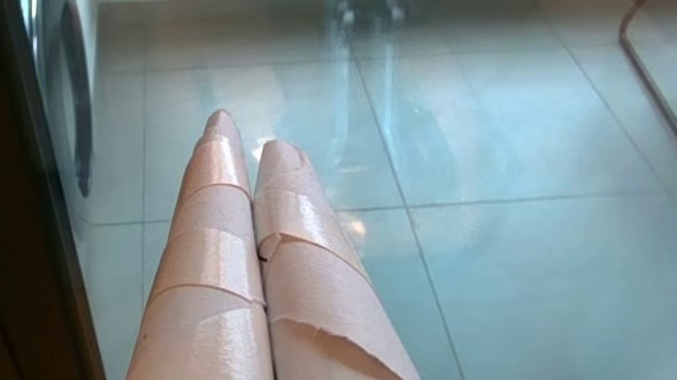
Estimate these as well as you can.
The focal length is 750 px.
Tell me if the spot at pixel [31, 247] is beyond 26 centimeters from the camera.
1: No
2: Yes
2
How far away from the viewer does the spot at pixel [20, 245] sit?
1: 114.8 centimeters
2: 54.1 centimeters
2
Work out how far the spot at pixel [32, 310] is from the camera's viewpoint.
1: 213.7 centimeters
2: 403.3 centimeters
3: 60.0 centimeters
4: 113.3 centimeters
3
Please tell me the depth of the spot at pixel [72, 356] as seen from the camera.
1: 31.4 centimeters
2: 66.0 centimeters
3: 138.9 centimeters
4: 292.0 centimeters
2
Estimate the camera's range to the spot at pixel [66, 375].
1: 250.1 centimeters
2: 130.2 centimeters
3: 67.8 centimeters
3
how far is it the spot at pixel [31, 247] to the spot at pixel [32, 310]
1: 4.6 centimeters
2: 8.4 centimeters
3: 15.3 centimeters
2
